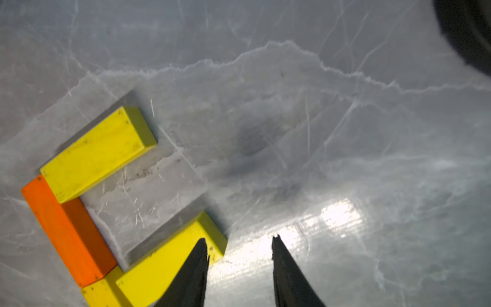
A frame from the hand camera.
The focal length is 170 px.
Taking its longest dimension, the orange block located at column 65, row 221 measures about 9 cm.
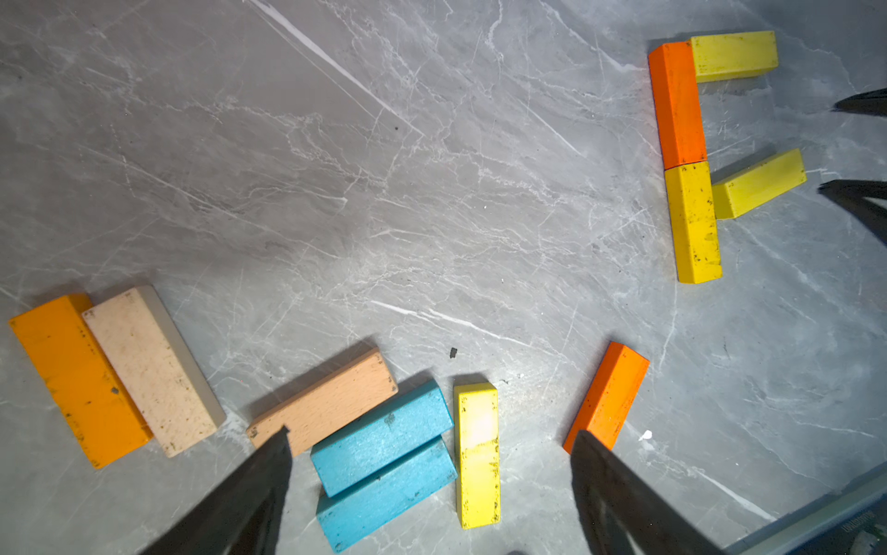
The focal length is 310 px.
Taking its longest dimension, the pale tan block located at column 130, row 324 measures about 9 cm.
